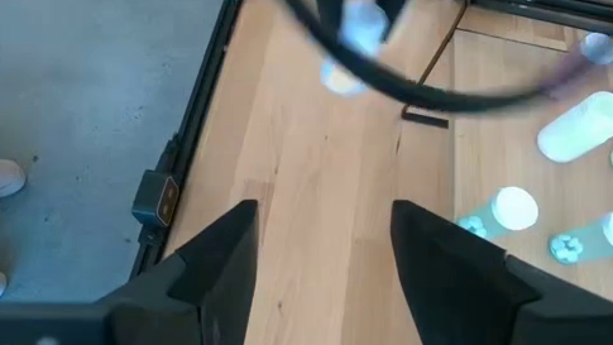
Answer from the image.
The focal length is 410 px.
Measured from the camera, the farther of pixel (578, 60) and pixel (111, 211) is pixel (111, 211).
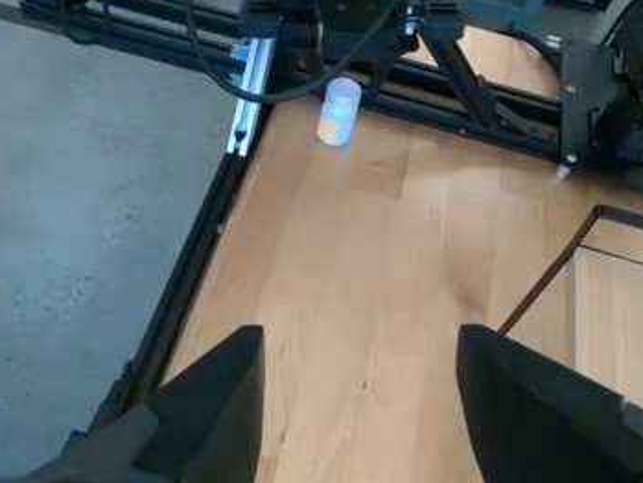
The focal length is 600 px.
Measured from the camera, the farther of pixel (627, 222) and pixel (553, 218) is pixel (553, 218).
